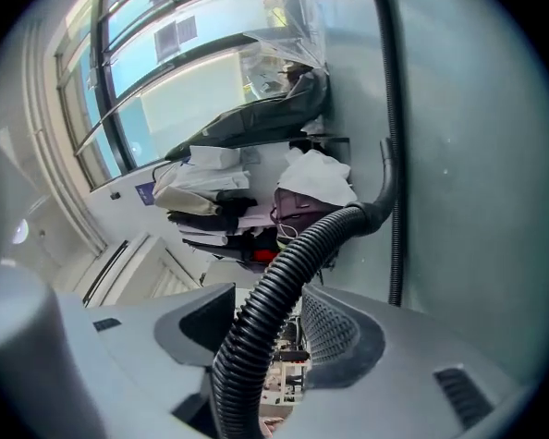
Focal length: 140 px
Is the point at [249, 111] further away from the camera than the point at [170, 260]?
No
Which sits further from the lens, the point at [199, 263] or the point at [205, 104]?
The point at [199, 263]
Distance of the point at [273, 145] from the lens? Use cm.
About 102.2 cm
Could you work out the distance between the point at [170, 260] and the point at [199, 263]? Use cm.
About 58.2 cm
